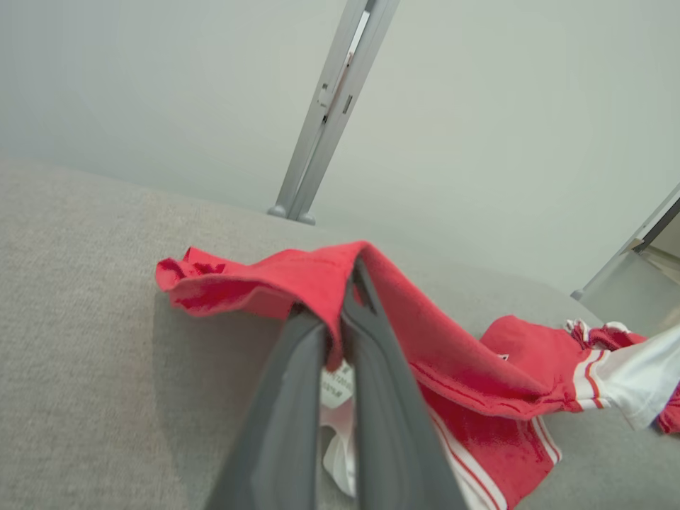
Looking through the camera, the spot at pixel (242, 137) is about 62.8cm away.
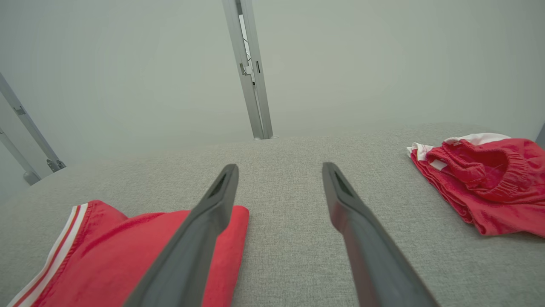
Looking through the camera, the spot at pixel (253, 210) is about 26.9cm away.
